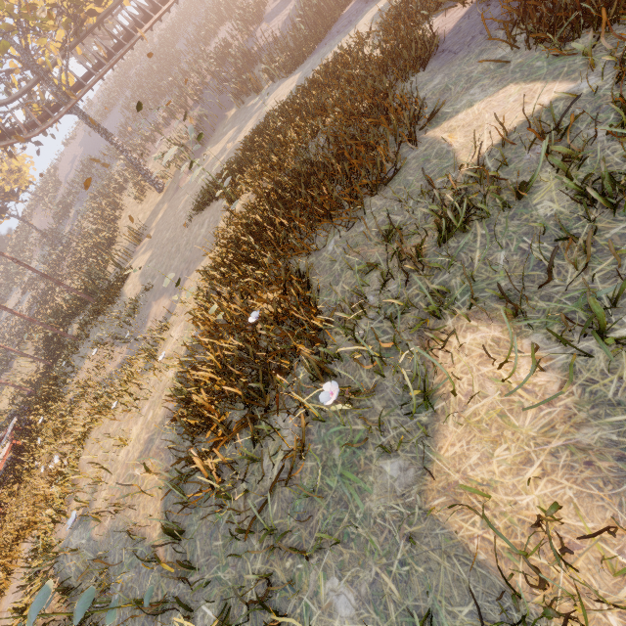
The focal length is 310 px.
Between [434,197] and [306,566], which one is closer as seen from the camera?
[306,566]

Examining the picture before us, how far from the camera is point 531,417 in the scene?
1.98 metres

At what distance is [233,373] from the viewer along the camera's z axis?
13.4 feet

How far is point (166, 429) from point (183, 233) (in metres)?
9.61

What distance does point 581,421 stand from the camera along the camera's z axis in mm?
1813

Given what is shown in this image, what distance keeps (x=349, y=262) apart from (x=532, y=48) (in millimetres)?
3593

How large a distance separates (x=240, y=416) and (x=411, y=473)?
88.4 inches

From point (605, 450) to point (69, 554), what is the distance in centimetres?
657

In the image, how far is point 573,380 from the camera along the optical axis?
1934mm

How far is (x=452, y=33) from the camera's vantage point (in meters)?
6.03

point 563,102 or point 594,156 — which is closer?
point 594,156

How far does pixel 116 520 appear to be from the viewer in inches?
174

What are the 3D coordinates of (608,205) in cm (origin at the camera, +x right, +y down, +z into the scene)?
(214, -77, 226)

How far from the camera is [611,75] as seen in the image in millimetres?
2947

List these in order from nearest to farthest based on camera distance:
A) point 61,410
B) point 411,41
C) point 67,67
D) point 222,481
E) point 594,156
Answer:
point 594,156, point 222,481, point 411,41, point 61,410, point 67,67

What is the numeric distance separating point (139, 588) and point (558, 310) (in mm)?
4839

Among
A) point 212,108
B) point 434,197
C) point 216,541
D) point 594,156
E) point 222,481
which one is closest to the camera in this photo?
point 594,156

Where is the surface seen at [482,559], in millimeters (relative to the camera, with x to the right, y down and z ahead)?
(963, 1402, 1776)

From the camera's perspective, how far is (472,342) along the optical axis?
2.47 m

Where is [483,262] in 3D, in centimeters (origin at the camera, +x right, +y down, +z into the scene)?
(152, -45, 279)

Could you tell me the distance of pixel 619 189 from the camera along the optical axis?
89.4 inches

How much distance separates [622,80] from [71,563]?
29.7 feet

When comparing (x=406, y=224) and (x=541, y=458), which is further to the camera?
(x=406, y=224)
